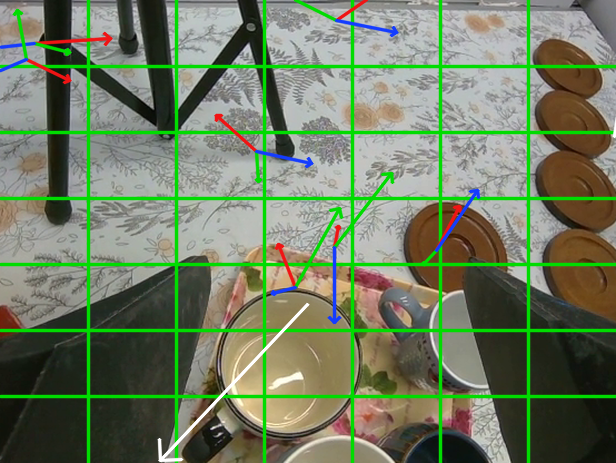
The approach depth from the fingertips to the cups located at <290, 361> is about 4.8 cm.
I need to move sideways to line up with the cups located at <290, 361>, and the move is 4.0 cm to the left.
